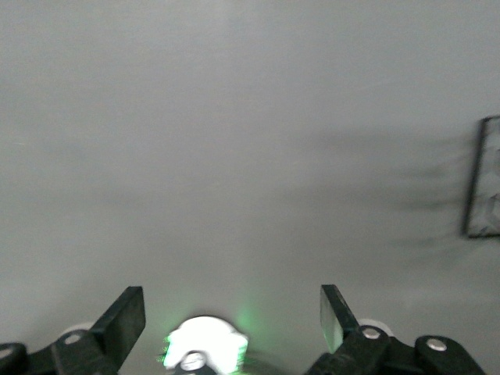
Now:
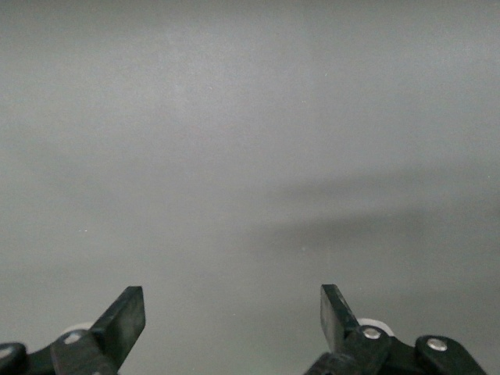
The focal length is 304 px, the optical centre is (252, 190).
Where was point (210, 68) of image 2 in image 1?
out of view
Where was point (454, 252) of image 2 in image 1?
[353, 205]
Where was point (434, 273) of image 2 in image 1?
[334, 221]
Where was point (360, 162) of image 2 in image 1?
[270, 107]
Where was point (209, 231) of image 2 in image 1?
[131, 157]
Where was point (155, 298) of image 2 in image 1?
[87, 211]
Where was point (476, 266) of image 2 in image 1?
[373, 219]
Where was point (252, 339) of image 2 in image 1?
[170, 256]
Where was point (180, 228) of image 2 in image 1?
[105, 151]
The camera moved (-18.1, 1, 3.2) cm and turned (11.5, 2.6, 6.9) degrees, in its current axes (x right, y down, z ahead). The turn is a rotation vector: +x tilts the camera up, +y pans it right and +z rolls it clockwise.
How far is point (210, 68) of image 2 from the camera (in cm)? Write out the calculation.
Match in image 1: out of view, so can't triangulate
Estimated depth ≈ 47.2 cm
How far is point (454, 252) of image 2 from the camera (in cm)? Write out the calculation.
Match in image 1: (353, 205)
Lens distortion: small
Without the rotation = (353, 205) rotated by (-11.5, -2.6, -6.9) degrees = (345, 255)
Shift in x = 345 - 454 = -109 px
Pixels from centre = 345 - 252 = 93 px
Depth = (focal length × move right - pixels from centre × move ahead) / shift = (304 × (-18.1) - 93 × 3.2) / (-109) = (-5502.4 - 297.6) / (-109) = -5800 / (-109) = 53.2 cm
